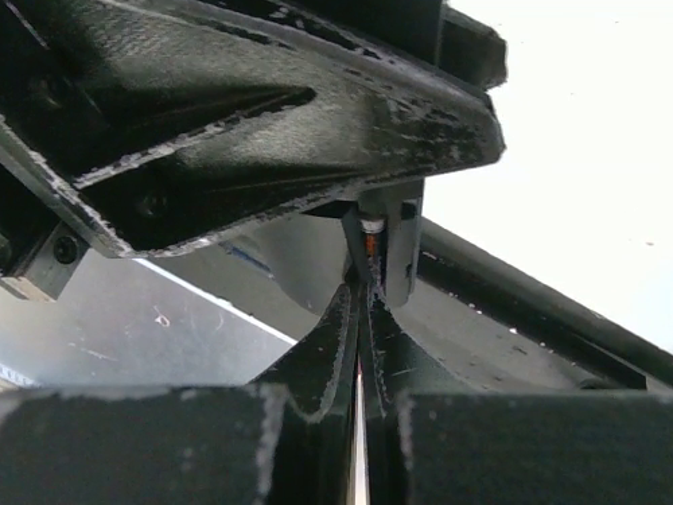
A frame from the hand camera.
The surface at 303,251 sits 6 in from the camera.
The distance from the camera to the surface at 424,315 is 13 in.
The camera depth at the surface at 275,194 is 4 in.
In this image, the depth of the surface at 214,85 is roughly 3 in.
Going straight from the surface at 186,69 to the surface at 66,156 covers 1 in.
From the viewpoint of this photo, the surface at 66,156 is 4 in away.
The range from the camera to the surface at 271,3 is 3 in.
